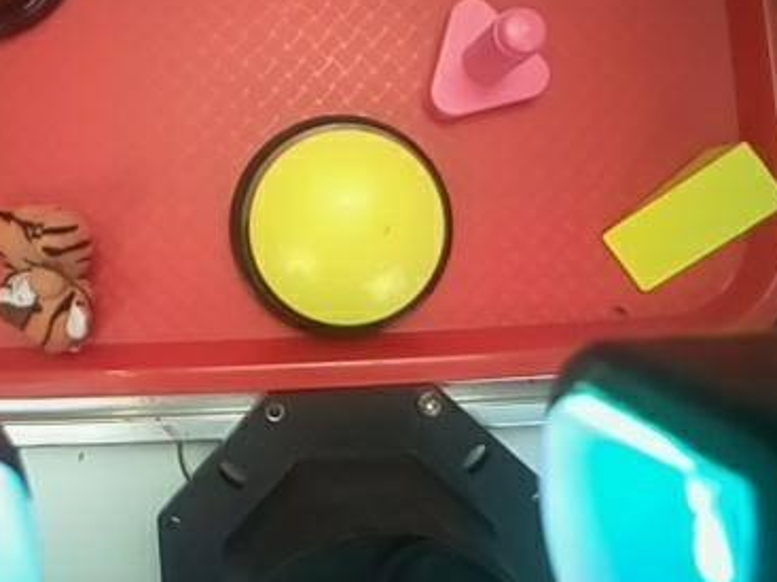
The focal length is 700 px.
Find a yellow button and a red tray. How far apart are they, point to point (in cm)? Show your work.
Yellow button: at (344, 221), depth ~ 24.7 cm
Red tray: at (291, 3), depth ~ 28.6 cm
Offset across the image ~ 9.0 cm
Depth offset = 28.6 - 24.7 = 3.9 cm
Straight-line distance = sqrt(offset across the image**2 + depth offset**2) = sqrt(9.0**2 + 3.9**2) = 9.8 cm
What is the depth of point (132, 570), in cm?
27.6
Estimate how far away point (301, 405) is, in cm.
26.6
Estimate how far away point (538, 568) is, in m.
0.26
